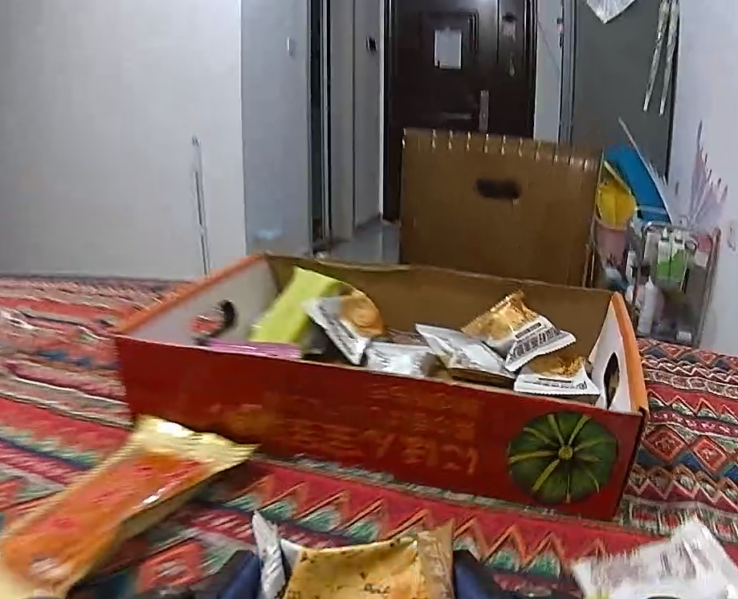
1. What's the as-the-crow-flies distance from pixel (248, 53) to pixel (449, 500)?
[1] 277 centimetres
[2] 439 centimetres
[1]
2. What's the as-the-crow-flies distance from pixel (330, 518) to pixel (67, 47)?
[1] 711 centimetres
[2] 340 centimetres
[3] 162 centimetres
[2]
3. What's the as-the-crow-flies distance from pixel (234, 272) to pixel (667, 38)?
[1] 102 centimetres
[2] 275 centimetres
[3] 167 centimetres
[2]
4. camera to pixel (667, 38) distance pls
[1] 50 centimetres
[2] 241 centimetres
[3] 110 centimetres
[2]
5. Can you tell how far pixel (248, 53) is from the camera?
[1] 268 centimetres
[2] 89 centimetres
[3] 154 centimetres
[1]
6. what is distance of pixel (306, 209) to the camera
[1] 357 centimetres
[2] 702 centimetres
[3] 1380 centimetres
[1]
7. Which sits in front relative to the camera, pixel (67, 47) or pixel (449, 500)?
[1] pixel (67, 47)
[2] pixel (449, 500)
[2]
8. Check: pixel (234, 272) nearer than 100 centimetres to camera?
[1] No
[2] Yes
[2]
